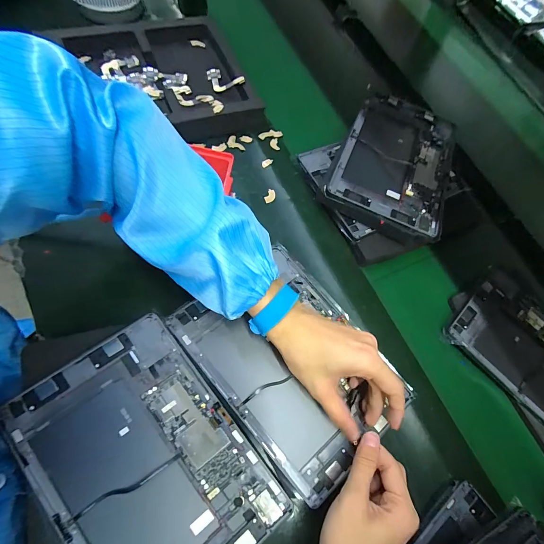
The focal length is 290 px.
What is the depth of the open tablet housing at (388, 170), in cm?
45.6
